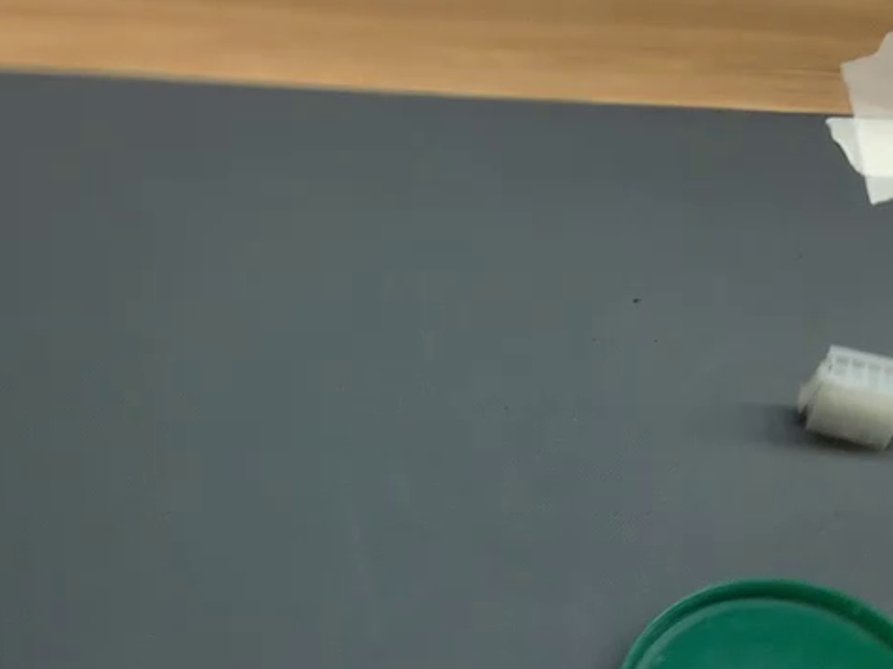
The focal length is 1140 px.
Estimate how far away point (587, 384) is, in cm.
34.3
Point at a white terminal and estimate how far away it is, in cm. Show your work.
Location: (860, 399)
Endpoints: (850, 440), (869, 353)
Apparent span = sqrt((869 - 850)**2 + (440 - 353)**2) = 89 px
Real span ~ 2.6 cm
Depth = focal length * real span / apparent span = 1140 * 2.6 / 89 = 33.3 cm
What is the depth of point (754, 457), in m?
0.326
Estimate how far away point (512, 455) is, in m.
0.327
